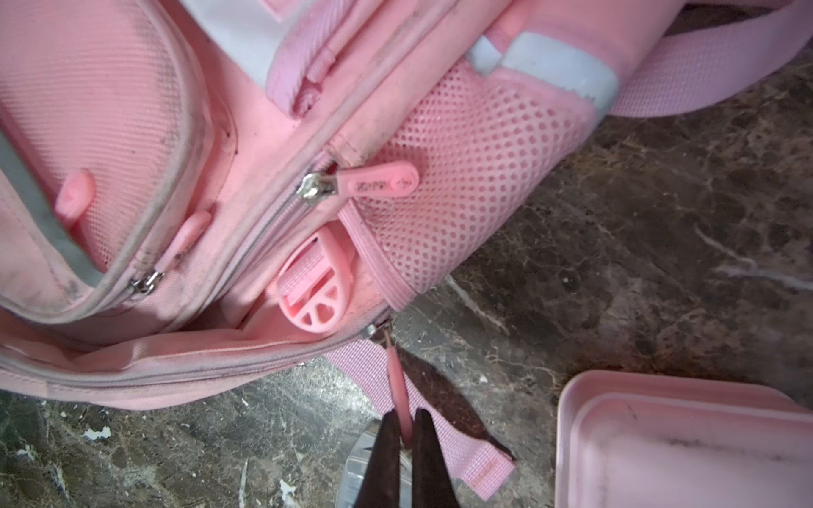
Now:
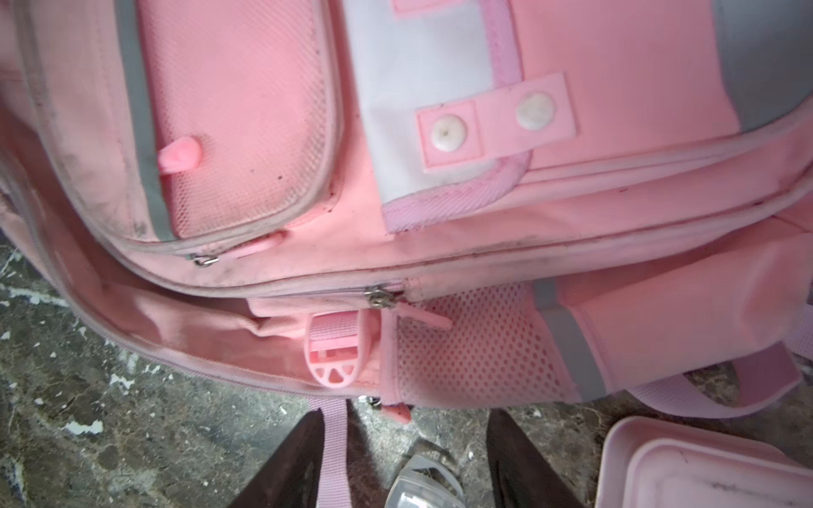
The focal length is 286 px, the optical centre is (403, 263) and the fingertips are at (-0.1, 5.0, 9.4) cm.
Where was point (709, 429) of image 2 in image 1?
[685, 375]
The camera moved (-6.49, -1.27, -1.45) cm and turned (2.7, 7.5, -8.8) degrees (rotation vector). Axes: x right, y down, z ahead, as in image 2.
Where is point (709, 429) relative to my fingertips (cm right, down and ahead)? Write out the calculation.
Match in image 1: (685, 375)
Lens distortion: small
Corrected for the turn = (685, 375) rotated by (-2.7, -7.5, 8.8) degrees = (606, 414)
Disparity in x = 606 - 709 = -103 px
Pixels from centre = 606 - 403 = 203 px
Depth = (focal length · move right - pixels from centre · move ahead) / disparity = (286 · (-6.49) - 203 · (-1.45)) / (-103) = (-1856.14 - (-294.35)) / (-103) = -1561.79 / (-103) = 15.2 cm
Right of the camera ≈ 16.4 cm
Down from the camera ≈ 8.3 cm
Offset = (right, down, depth) - fingertips = (16.4, 8.3, 15.2) - (-0.1, 5.0, 9.4) = (16.5, 3.3, 5.8) cm
If I closed now, would that point be between the fingertips? no
